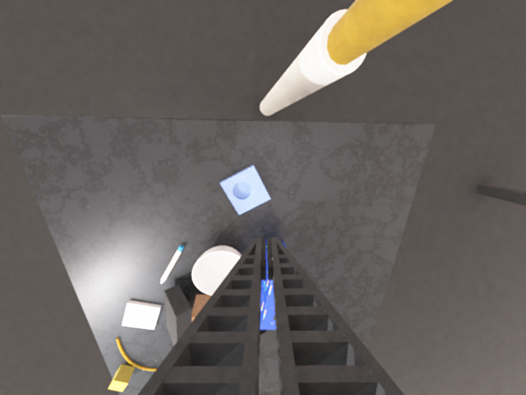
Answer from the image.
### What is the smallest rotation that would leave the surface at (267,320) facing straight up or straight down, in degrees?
1

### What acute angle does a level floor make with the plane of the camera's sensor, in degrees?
21

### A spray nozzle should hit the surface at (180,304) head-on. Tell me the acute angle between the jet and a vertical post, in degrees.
90

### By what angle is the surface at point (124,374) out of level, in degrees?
90

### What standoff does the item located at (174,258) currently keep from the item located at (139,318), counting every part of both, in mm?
70

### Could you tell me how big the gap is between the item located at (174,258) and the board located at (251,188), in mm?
145

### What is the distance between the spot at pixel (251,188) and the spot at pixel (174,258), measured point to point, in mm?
233

